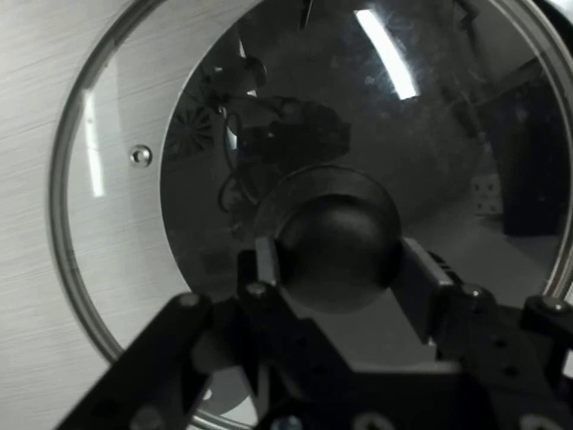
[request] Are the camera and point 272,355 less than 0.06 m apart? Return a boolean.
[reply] False
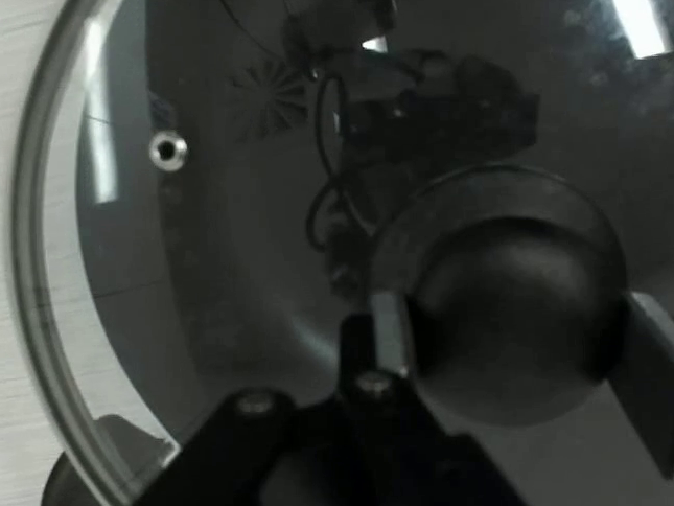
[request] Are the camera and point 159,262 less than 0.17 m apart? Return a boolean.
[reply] False
